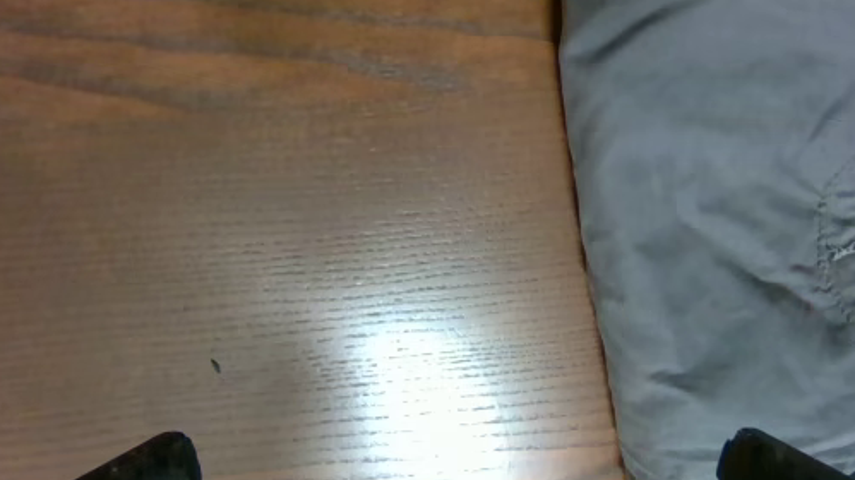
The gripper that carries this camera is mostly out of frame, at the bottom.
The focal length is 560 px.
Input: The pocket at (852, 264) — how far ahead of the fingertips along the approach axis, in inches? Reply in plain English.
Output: Counting only the direction the gripper points, the pocket at (852, 264) is ahead of the jaw tips by 6.9 inches.
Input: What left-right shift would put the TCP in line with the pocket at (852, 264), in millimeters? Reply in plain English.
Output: To be in line with the pocket at (852, 264), the fingertips should slide 193 millimeters to the right.
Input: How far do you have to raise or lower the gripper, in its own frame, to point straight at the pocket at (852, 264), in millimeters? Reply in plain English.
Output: For the arm to point straight at the pocket at (852, 264), its up/down shift in gripper coordinates is 49 millimeters down.
